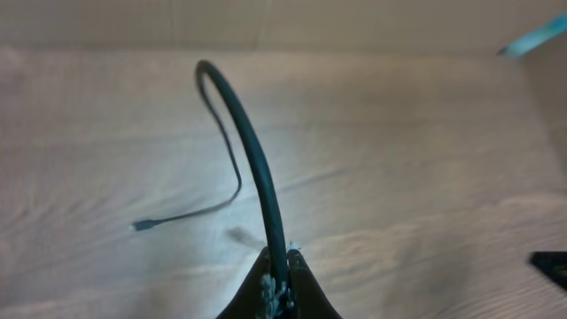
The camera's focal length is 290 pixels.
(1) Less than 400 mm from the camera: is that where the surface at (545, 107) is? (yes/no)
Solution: no
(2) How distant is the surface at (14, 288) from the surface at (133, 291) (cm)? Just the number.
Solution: 14
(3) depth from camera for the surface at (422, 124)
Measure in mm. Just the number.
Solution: 632
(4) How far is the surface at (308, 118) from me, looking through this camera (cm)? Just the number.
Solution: 55
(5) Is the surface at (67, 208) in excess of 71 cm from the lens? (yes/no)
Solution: no
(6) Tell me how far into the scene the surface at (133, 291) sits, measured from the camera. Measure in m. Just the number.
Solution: 0.40
